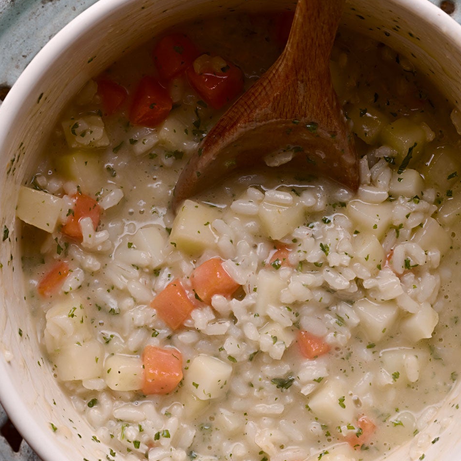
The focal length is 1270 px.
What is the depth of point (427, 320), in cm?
38.3
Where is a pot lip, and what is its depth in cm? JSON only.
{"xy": [46, 436], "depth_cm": 34.0}
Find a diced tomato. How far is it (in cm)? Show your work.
Position in the image: (215, 80)
Endpoints: (190, 66), (240, 93)
Size in the image = sqrt((240 - 190)^2 + (93 - 66)^2) = 57 px
True size ≈ 1.7 cm
Depth = focal length * true size / size in the image = 1270 * 1.7 / 57 = 37.9 cm
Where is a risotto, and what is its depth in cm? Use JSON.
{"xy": [257, 267], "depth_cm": 39.2}
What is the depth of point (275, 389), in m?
0.389
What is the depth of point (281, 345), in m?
0.384
